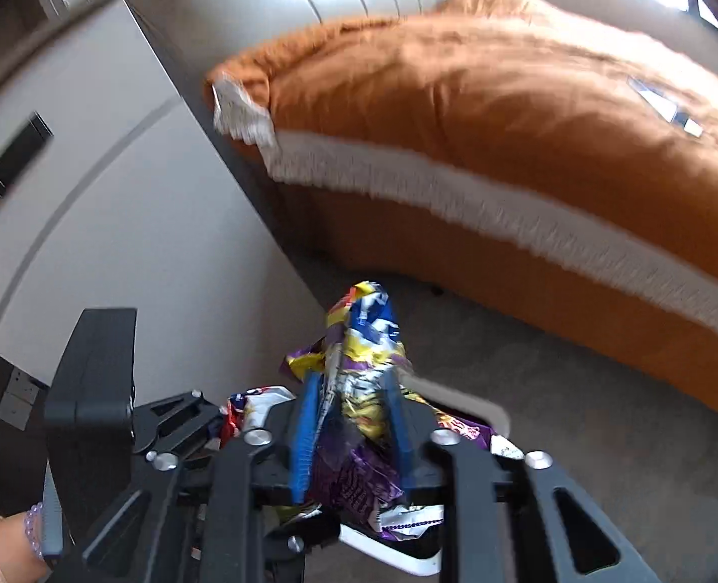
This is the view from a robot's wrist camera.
Which of these two is further from the camera: the spot at pixel (105, 424), the orange cover near (527, 101)? Answer in JSON.
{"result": "orange cover near (527, 101)"}
Which of these two is further from the camera: the spot at pixel (399, 136), the spot at pixel (399, 210)? Answer in JSON.
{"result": "spot at pixel (399, 210)"}
Which of these two is further from the camera: the spot at pixel (220, 215), the spot at pixel (254, 490)? Answer in JSON.
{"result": "spot at pixel (220, 215)"}
Which of these two is further from the camera: the spot at pixel (500, 308), the spot at pixel (532, 198)? Answer in JSON.
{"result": "spot at pixel (500, 308)"}
How far is the spot at pixel (399, 136) located from the orange cover near (527, 101)? I need it in centimeters. Answer in JSON.
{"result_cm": 16.3}
dist the spot at pixel (399, 210) to the spot at pixel (105, 424)? I need it in centimeters. Answer in JSON.
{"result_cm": 43.9}
Please estimate how far the spot at pixel (254, 490) lies from the spot at pixel (220, 215). I need it in centimeters. Answer in JSON.
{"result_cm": 33.6}
how far the spot at pixel (500, 308) from the spot at pixel (532, 198)
I need it in centimeters. Answer in JSON.
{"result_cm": 25.8}
